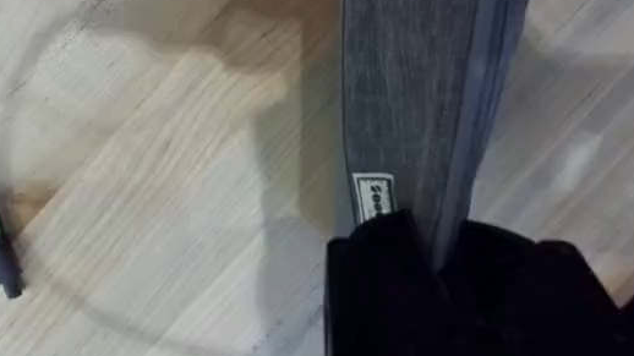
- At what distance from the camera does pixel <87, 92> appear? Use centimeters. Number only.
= 21.8
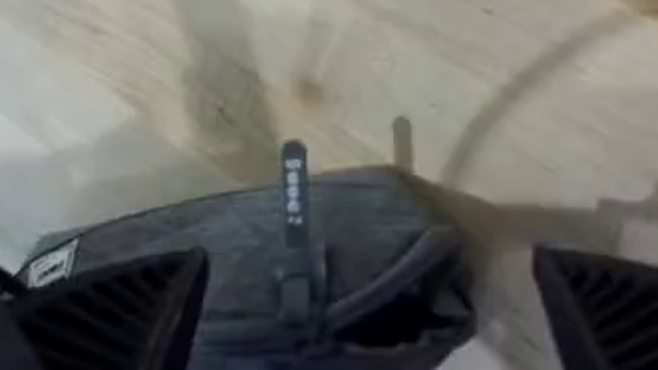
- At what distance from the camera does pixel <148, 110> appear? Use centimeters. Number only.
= 33.8
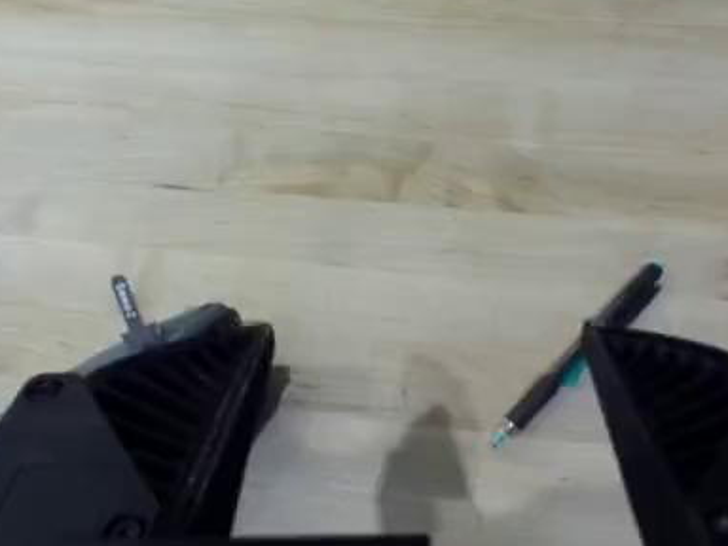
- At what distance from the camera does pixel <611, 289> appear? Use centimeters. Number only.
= 40.6
